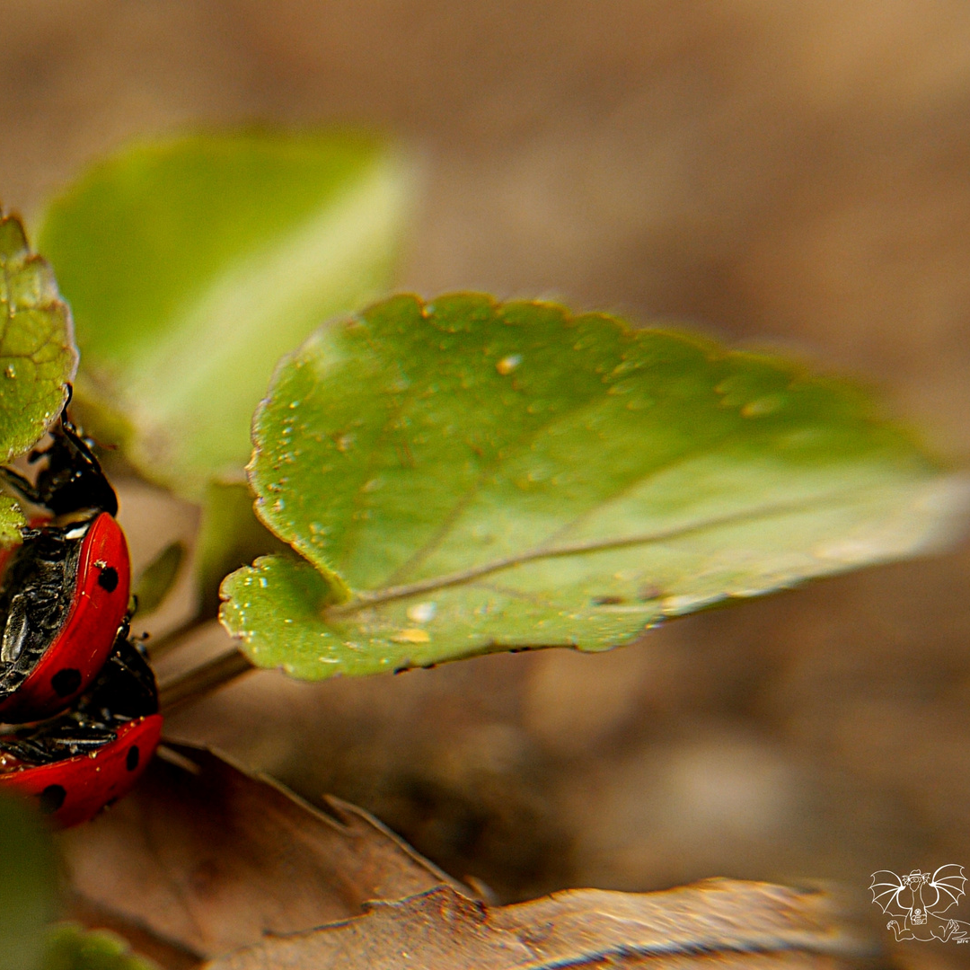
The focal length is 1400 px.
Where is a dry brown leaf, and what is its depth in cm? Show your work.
Pixel: (233, 859)
Edges: (64, 850), (460, 887)
Size in pixels = √((460 − 64)² + (887 − 850)²) = 398 px
True size ≈ 1.1 cm
Distance = focal length × true size / size in pixels = 1400 × 1.1 / 398 = 3.9 cm
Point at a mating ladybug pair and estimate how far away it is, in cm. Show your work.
Pixel: (59, 648)
Edges: (54, 821), (68, 419)
Size in pixels = √((68 − 54)² + (821 − 419)²) = 402 px
True size ≈ 1.1 cm
Distance = focal length × true size / size in pixels = 1400 × 1.1 / 402 = 3.8 cm
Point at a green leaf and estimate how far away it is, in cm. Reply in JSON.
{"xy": [554, 486], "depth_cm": 3.7}
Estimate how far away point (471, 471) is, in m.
0.037
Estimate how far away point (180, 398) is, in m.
0.049
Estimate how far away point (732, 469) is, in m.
0.038
